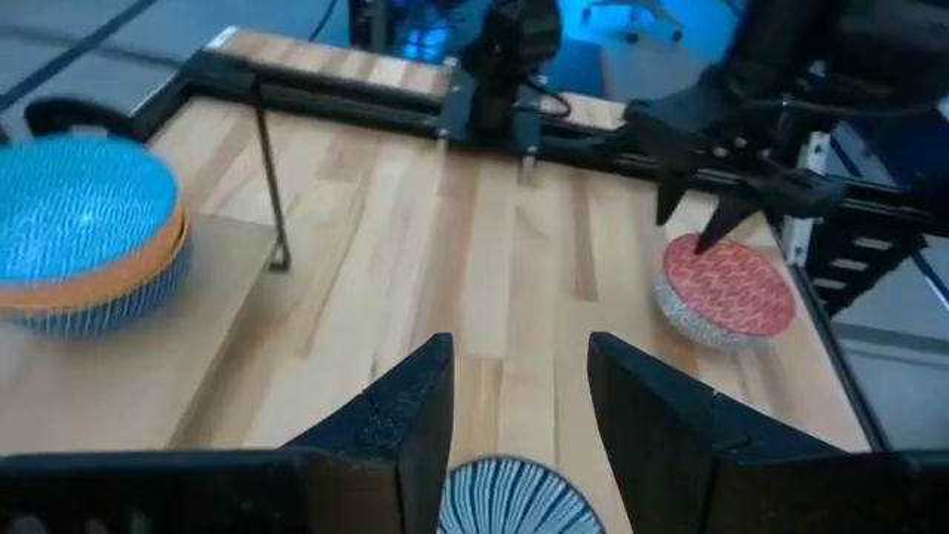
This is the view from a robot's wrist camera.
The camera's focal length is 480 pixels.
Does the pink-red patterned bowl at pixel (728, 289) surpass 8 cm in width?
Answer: Yes.
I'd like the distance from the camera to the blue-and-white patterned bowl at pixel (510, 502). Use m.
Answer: 0.293 m.
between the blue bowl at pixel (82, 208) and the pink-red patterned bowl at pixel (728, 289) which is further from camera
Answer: The pink-red patterned bowl.
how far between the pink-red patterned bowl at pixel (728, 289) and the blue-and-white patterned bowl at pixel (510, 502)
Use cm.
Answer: 31.5 cm.
